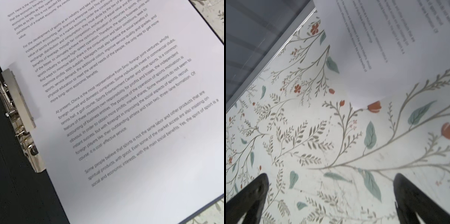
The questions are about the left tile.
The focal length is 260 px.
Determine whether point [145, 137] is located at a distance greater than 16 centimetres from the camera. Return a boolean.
true
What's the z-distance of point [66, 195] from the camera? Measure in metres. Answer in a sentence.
Point [66, 195] appears at a camera distance of 0.264 metres.
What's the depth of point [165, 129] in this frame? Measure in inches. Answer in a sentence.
In camera coordinates, point [165, 129] has a depth of 10.1 inches.
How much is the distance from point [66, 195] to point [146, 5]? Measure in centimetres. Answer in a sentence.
The estimated distance from point [146, 5] to point [66, 195] is 20.3 centimetres.
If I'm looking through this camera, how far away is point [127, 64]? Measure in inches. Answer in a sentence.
Point [127, 64] sits 10.6 inches from the camera.
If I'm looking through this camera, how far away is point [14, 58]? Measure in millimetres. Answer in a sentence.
Relative to the camera, point [14, 58] sits at a depth of 289 millimetres.
